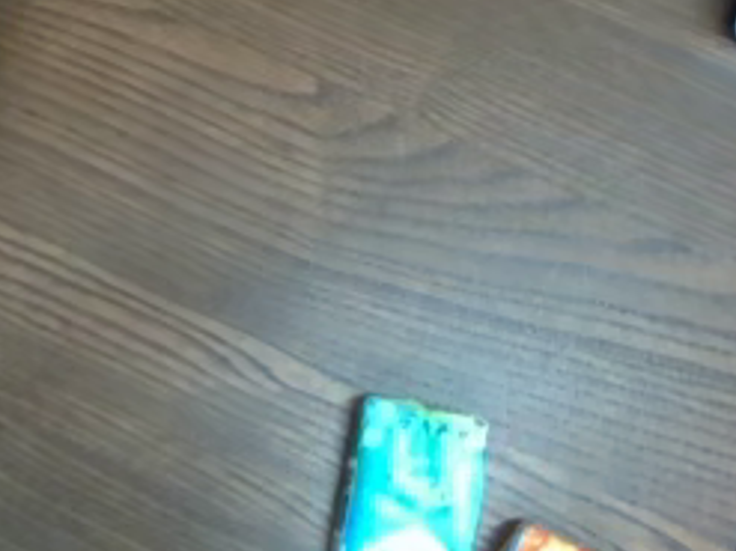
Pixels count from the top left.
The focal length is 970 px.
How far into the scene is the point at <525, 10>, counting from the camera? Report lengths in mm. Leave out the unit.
471
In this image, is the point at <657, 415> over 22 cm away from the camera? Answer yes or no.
yes
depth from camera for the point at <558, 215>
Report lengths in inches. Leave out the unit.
17.9
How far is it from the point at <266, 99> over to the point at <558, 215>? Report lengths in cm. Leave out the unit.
14.5
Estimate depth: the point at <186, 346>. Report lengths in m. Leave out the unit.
0.420
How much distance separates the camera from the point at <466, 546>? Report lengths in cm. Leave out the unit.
39.8
